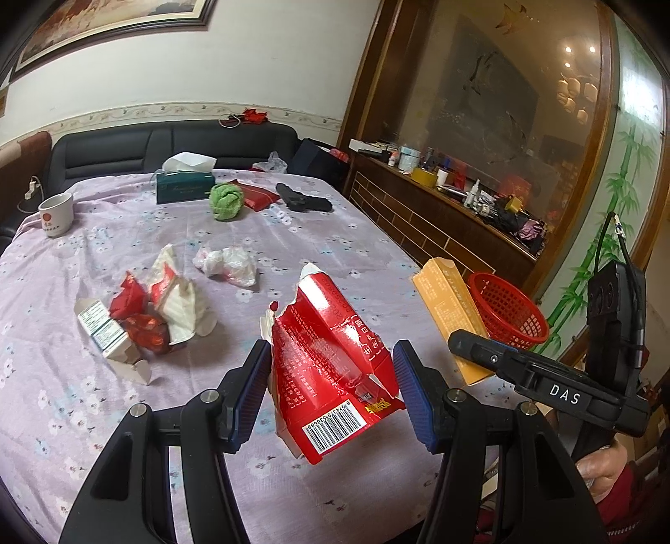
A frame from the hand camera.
The distance of the tissue box at 184,184 from the green ball at 226,201 is about 0.14 metres.
The distance from the camera to the green ball at 226,201 comes out to 0.45 metres.
From the viewpoint of this photo, the spot at pixel 344,191 is 1.57 metres away.
Straight-line distance, the torn red carton at 331,360 to the orange box at 450,318: 0.12 metres.
Measured from the camera, the closer of the crumpled plastic bag at 228,266 and the torn red carton at 331,360 is the torn red carton.
